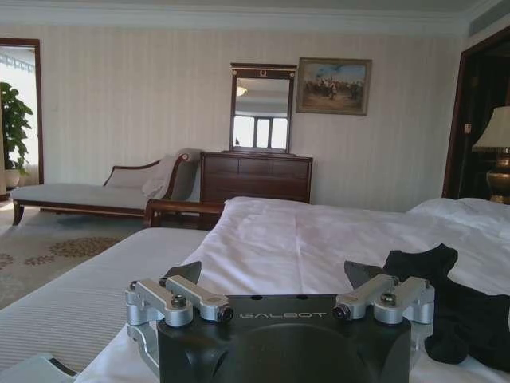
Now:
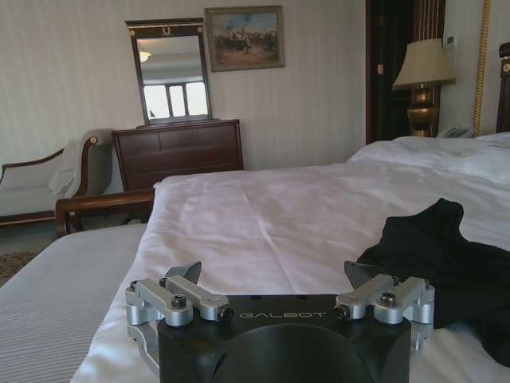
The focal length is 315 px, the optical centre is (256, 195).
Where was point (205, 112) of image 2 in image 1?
[284, 146]
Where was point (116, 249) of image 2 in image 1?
[185, 245]
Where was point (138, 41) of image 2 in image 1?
[238, 79]
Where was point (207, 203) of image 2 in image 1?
[262, 220]
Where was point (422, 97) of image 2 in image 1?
[505, 162]
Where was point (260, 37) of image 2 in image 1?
[346, 86]
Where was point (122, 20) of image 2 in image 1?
[229, 61]
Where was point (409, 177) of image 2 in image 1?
[452, 233]
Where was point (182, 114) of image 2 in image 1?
[265, 145]
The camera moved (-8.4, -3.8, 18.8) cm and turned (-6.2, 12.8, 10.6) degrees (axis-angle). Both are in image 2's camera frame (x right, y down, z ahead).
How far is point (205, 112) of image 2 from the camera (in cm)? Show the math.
In image 1: (284, 146)
Lens distortion: small
Corrected for the turn = (284, 146) rotated by (6.2, -12.8, -10.6) degrees = (200, 112)
Shift in x = 200 - 205 = -5 px, too small to triangulate
Depth ≈ 330.8 cm
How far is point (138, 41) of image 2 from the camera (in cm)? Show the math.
In image 1: (238, 79)
Lens distortion: small
Corrected for the turn = (238, 79) rotated by (6.2, -12.8, -10.6) degrees = (136, 45)
Shift in y = 45 - 41 = 4 px, too small to triangulate
Depth ≈ 303.5 cm
